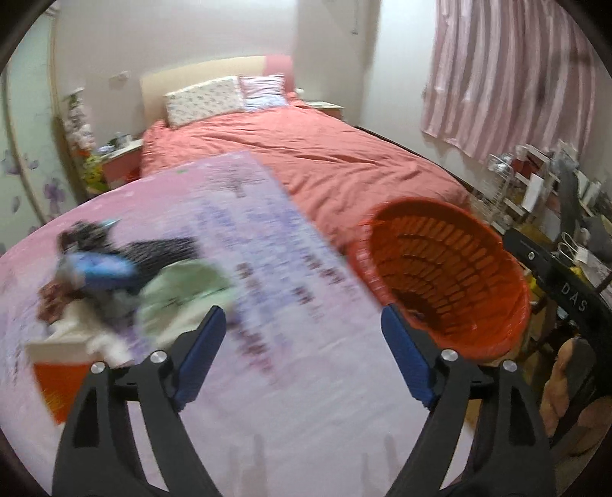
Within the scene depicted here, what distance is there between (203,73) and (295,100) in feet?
3.039

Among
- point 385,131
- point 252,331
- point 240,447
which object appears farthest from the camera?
point 385,131

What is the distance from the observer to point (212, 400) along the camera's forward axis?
13.9cm

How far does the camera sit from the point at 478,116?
1.427 m

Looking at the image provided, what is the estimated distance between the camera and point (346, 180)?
87.4 centimetres

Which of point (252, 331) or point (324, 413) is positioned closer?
point (324, 413)

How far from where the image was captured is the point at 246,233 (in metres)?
0.269

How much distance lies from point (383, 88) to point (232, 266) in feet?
9.810

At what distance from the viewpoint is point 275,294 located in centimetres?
21.2

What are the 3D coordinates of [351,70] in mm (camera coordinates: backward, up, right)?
(-2229, 2188, 579)

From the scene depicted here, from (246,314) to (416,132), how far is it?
2.740m

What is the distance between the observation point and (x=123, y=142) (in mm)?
1402

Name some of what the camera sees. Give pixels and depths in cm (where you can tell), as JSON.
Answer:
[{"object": "basket", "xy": [459, 268], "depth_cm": 37.3}, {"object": "blue packet", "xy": [103, 272], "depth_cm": 14.9}, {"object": "orange-and-white carton", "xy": [57, 379]}, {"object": "pink-clothed table", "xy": [287, 382], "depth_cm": 15.5}]

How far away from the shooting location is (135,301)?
0.586ft

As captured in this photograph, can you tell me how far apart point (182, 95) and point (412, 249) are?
2014mm

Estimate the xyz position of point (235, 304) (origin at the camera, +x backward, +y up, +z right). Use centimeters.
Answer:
(-20.1, -4.9, -6.2)

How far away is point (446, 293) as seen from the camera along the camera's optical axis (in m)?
0.410

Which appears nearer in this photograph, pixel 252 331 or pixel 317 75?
pixel 252 331
